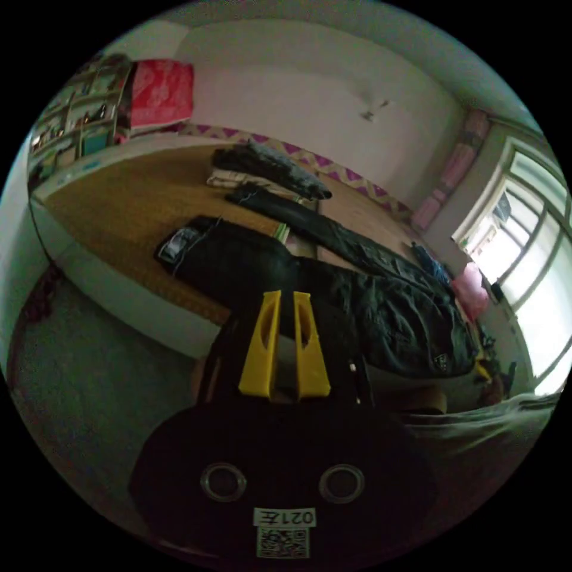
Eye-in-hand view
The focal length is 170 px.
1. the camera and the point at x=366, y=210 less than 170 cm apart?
Yep
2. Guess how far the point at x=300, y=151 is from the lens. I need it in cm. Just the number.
180.0
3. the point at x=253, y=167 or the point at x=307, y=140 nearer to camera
point at x=253, y=167
